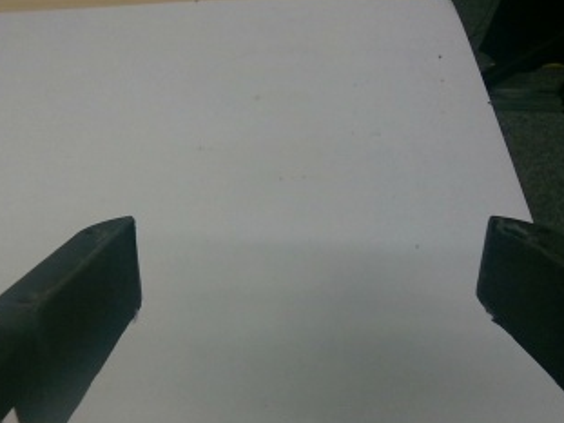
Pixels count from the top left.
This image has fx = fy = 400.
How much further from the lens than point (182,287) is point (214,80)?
about 8.4 centimeters
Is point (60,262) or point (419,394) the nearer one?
point (60,262)
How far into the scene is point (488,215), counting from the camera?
about 19.3 centimeters
